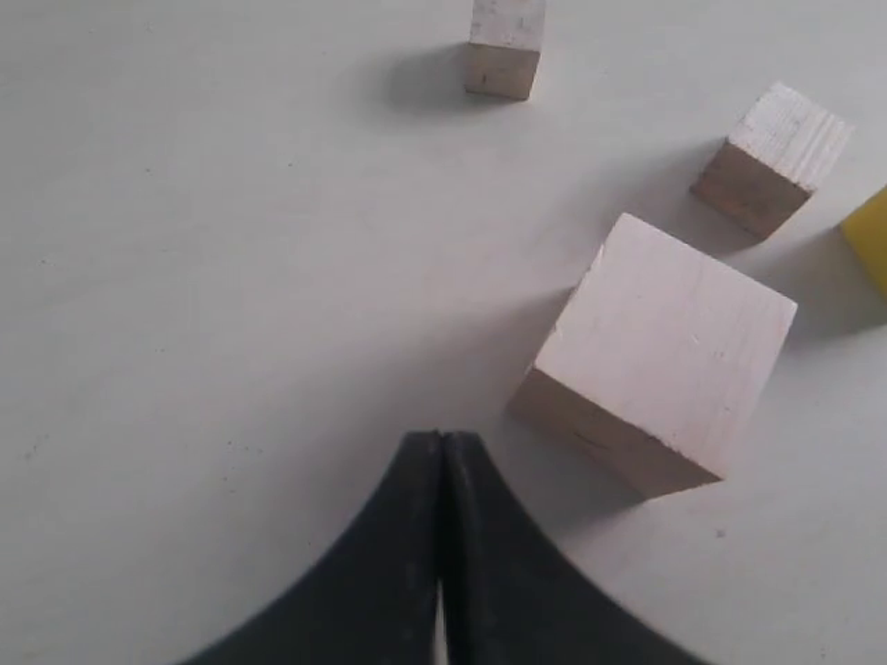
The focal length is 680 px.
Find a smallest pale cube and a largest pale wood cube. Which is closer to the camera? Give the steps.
Smallest pale cube: pixel (505, 45), depth ≈ 36.4 cm
Largest pale wood cube: pixel (654, 352), depth ≈ 25.8 cm
Compare the depths: 25.8 < 36.4
Closer to the camera: largest pale wood cube
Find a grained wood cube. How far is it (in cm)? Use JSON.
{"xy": [769, 157], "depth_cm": 33.4}
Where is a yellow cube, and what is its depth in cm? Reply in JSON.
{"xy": [871, 237], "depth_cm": 35.6}
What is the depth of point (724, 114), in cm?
40.3
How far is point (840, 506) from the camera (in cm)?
32.1
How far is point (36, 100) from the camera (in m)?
0.384
